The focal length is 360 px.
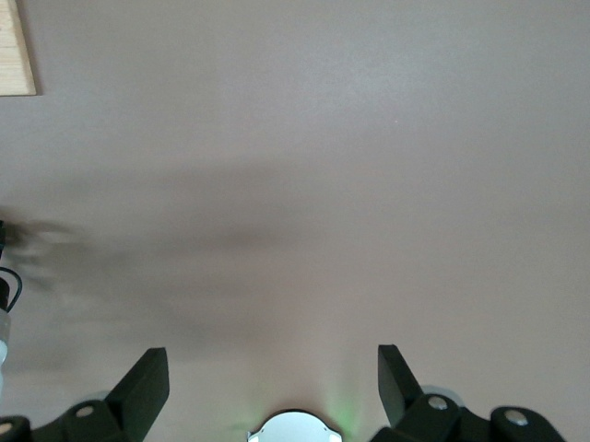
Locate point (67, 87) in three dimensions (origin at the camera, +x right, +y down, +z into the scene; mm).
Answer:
(-344, -203, 529)

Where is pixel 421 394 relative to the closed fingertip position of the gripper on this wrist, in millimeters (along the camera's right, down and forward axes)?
(51, -4, -50)

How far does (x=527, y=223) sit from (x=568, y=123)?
0.162 m

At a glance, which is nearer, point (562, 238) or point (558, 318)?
point (562, 238)

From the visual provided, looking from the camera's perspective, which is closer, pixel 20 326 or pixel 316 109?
pixel 316 109

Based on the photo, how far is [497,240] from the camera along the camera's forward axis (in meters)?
0.592

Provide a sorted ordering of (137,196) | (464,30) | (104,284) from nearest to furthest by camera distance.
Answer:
1. (464,30)
2. (137,196)
3. (104,284)

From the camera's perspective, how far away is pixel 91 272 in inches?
24.19

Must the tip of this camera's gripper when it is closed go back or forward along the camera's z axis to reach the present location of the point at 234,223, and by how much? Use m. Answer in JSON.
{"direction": "forward", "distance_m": 0.424}

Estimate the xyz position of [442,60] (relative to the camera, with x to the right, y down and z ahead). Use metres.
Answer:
(0.210, -0.236, 0.514)

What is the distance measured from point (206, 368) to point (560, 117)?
28.77 inches

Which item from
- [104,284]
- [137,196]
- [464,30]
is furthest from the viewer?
[104,284]

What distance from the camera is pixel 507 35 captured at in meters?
0.503

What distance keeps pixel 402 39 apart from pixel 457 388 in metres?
0.625

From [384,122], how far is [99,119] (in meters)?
0.436

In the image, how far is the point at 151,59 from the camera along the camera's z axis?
518mm

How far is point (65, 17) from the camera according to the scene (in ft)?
1.650

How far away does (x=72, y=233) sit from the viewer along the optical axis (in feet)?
1.951

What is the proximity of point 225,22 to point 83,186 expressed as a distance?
0.339 meters

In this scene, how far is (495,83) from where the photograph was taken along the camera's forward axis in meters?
0.522

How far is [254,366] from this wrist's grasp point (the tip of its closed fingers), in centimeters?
54.9

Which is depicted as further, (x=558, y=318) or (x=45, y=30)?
(x=558, y=318)

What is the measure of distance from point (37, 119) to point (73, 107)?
61mm

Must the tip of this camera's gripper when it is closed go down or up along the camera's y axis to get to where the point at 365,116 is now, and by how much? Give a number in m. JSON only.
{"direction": "up", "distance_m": 0.220}

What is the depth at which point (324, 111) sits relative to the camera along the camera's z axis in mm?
536

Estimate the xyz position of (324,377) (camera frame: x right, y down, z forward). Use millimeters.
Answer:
(51, 293, 673)

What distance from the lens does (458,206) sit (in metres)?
0.576
